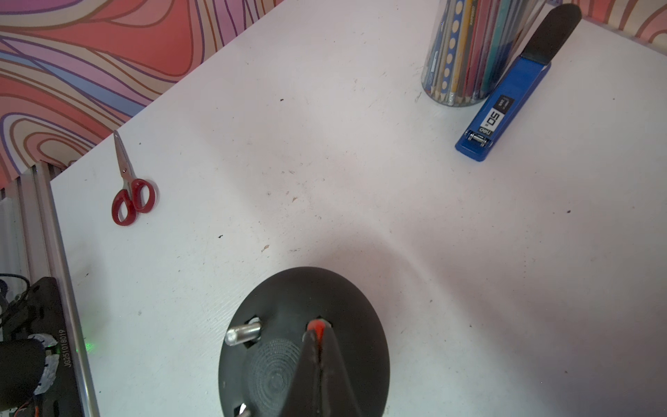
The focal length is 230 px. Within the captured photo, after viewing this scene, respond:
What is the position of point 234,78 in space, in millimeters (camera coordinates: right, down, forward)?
(-142, -195, 378)

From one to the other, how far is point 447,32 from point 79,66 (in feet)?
1.682

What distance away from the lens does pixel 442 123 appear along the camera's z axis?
0.284 metres

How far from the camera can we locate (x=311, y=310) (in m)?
0.138

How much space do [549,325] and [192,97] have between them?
0.519 m

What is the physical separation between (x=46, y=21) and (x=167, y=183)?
0.807 ft

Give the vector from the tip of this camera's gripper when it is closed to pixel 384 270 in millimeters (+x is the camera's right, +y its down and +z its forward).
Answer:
(64, 10, 147)

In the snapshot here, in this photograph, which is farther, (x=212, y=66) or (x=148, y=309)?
(x=212, y=66)

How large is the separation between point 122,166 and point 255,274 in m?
0.276

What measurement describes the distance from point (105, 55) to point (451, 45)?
492 millimetres

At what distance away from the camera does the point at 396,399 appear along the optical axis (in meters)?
0.206

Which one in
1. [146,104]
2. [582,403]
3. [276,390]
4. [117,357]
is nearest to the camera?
[276,390]

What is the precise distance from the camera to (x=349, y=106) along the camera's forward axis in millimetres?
318

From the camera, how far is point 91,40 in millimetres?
344

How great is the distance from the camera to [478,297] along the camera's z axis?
22.0 cm

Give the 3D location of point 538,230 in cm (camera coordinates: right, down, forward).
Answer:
(21.2, 2.0, 22.8)

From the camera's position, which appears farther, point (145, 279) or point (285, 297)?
point (145, 279)

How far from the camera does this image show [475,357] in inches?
8.09

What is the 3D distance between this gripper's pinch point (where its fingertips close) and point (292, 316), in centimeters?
4.5

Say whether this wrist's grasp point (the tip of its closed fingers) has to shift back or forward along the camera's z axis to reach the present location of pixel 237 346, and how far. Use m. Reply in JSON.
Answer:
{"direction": "forward", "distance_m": 0.042}

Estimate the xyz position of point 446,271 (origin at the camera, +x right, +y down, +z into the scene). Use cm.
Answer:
(12.3, 5.9, 23.2)

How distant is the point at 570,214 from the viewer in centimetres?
22.8

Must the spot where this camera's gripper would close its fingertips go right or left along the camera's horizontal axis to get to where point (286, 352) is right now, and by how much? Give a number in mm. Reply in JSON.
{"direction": "left", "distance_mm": 20}

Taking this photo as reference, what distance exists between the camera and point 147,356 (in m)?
0.260

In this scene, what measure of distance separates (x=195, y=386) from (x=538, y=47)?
0.471 m

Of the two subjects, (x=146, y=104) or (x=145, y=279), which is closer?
(x=145, y=279)

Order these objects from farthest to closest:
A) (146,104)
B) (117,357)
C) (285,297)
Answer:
(146,104) > (117,357) > (285,297)
